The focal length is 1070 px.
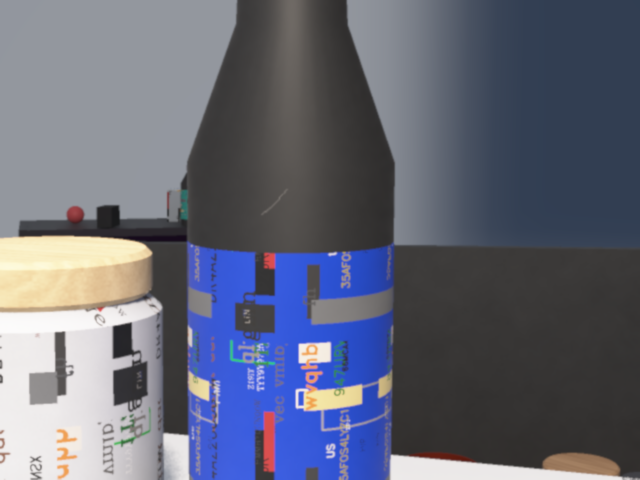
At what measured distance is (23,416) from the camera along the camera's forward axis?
31.5 centimetres

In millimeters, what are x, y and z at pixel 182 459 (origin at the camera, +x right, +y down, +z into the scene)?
(-61, 97, 474)

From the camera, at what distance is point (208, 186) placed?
292mm

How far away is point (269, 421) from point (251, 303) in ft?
0.11

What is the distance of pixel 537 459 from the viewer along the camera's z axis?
1.44 metres

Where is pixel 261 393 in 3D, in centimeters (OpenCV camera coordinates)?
(-1.6, 4.1, 28.9)

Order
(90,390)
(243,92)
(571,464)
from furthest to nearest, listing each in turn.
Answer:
1. (571,464)
2. (90,390)
3. (243,92)

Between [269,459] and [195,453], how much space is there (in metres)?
0.03

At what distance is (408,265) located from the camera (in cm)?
141.8

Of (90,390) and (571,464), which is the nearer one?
(90,390)

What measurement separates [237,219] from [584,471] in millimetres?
801

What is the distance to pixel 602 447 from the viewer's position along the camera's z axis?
4.714 ft

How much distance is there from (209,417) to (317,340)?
0.128 ft

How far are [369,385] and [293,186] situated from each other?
0.06 meters

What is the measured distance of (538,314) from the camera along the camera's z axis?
4.657ft

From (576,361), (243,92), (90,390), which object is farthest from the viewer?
(576,361)

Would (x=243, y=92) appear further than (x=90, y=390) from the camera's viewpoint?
No

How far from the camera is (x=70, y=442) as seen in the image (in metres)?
0.32

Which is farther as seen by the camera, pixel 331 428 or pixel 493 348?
pixel 493 348

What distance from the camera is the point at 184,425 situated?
1.45 metres

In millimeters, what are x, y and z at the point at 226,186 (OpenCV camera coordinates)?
(-25, -14, 287)

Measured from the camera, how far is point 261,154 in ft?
0.93

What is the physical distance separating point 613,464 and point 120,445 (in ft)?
2.60
